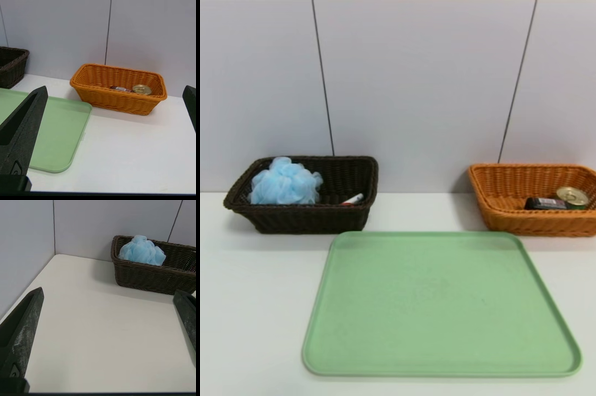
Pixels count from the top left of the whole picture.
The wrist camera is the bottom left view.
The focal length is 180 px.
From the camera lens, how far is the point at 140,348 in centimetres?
36.6

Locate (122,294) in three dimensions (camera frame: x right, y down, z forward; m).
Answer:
(0.071, -0.010, 0.509)

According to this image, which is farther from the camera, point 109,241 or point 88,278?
point 109,241

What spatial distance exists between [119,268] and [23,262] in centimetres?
25.5

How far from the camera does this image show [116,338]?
0.378m

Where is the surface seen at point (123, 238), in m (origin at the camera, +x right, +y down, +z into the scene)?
(0.084, -0.200, 0.588)

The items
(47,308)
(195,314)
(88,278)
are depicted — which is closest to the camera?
(195,314)

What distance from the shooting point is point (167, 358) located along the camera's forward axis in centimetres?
35.3

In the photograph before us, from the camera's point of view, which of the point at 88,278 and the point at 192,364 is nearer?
the point at 192,364

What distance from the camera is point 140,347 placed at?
0.367 m

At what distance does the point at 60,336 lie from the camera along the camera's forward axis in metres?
0.365

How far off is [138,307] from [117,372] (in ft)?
0.666

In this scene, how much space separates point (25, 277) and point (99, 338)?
0.273 meters

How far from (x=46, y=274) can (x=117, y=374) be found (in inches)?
14.67

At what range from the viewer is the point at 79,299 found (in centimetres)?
47.1

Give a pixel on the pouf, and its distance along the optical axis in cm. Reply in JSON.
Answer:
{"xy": [142, 251], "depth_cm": 49.0}

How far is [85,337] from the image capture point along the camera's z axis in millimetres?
371

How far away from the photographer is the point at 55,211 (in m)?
0.595
